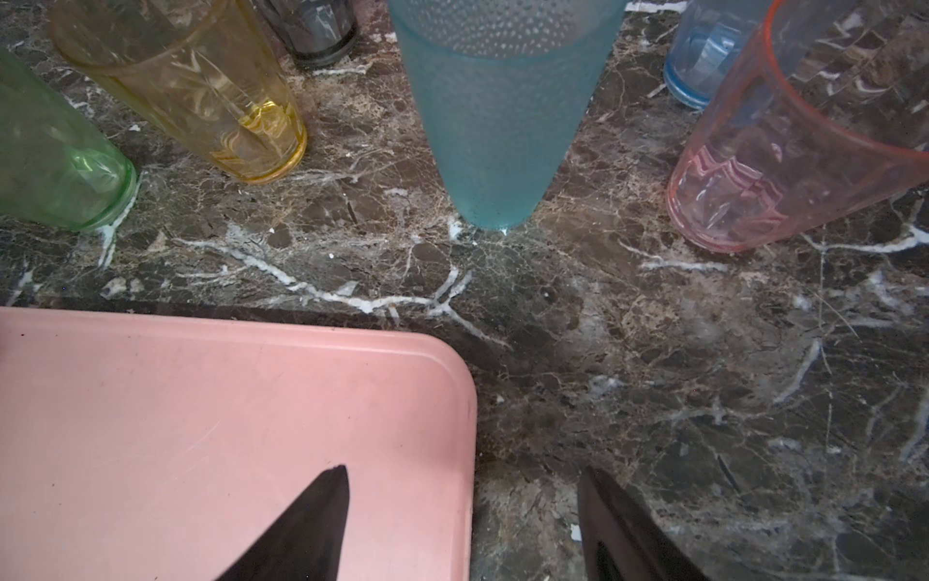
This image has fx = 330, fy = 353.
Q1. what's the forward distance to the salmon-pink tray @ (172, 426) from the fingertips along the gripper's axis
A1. 74 mm

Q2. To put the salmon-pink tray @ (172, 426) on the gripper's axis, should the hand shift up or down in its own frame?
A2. Down

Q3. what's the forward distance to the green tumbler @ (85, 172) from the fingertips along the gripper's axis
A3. 157 mm

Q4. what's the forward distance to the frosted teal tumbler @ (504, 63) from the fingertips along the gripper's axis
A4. 50 mm

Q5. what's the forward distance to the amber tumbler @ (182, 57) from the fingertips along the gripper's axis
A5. 112 mm

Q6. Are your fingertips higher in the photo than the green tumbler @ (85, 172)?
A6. No

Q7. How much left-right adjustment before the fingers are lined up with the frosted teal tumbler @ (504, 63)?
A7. 14 mm to the right

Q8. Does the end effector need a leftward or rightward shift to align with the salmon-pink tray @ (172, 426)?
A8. Left

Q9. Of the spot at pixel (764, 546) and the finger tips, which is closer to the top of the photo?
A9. The finger tips

